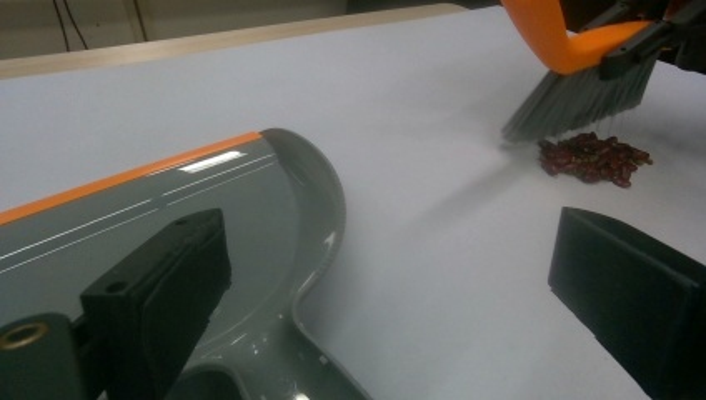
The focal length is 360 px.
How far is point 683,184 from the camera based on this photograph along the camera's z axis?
27.6 centimetres

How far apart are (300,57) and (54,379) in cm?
36.2

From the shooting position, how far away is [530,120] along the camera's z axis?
0.269m

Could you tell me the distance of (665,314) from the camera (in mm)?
63

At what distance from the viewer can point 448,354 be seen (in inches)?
6.18

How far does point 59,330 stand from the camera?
55 millimetres

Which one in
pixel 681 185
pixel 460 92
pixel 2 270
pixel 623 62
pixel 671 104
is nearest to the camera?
pixel 2 270

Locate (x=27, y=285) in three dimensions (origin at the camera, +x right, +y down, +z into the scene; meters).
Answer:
(-0.141, 0.037, 0.155)

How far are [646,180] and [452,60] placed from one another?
22.8cm

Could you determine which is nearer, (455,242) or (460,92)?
(455,242)

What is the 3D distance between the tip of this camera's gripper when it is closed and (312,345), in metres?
0.048

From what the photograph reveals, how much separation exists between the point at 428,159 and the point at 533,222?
0.269ft

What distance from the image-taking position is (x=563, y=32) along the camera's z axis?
0.706 feet

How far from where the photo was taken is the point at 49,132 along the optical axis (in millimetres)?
237

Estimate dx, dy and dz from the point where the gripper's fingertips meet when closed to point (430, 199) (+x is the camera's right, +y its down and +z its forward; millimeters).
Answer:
(39, -8, 117)

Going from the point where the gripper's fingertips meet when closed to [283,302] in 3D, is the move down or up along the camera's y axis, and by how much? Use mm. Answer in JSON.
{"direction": "down", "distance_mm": 38}

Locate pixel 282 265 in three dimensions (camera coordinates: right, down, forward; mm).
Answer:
(-35, 33, 180)

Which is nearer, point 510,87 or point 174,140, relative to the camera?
point 174,140

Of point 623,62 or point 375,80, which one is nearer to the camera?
point 623,62

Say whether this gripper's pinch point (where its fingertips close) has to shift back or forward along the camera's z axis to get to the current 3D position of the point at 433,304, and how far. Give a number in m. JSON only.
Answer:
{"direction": "forward", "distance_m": 0.061}

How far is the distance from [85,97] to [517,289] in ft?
1.066

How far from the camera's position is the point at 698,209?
25.4 cm

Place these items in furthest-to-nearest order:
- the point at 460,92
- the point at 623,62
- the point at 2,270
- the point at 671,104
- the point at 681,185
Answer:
the point at 671,104 → the point at 460,92 → the point at 681,185 → the point at 623,62 → the point at 2,270

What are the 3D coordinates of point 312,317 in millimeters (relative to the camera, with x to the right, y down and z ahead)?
(-18, 53, 162)

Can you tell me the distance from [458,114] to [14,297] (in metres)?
0.312

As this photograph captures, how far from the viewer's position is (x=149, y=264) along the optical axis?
66 mm

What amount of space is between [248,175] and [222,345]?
0.354ft
